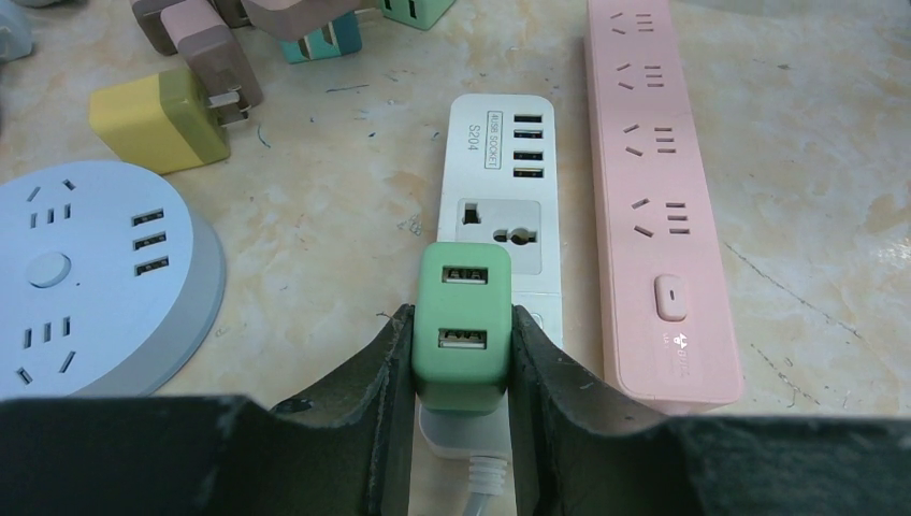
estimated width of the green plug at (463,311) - 2.5 cm
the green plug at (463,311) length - 4.7 cm
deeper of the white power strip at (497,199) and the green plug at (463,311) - The white power strip
